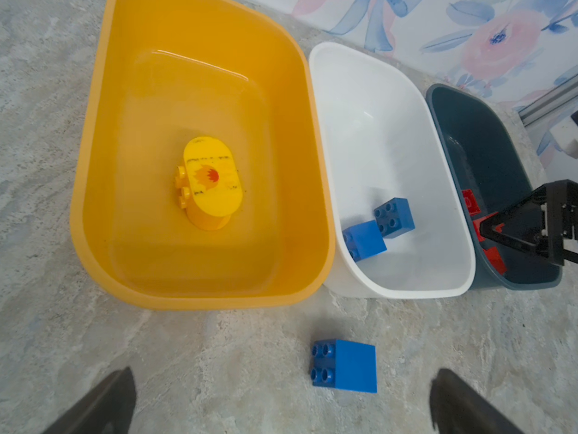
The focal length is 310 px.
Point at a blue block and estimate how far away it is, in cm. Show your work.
Position in the image: (342, 369)
Endpoints: (313, 362), (376, 368)
Apparent size = sqrt((376 - 313)**2 + (368 - 362)**2) = 63 px
Physical size ~ 4.9 cm
Depth = focal length * physical size / apparent size = 310 * 4.9 / 63 = 24.1 cm
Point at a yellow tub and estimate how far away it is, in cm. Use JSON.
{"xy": [201, 69], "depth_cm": 30.7}
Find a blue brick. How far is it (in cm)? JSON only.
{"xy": [364, 240], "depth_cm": 30.4}
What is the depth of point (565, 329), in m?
0.440
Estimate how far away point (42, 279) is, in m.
0.195
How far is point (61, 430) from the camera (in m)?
0.068
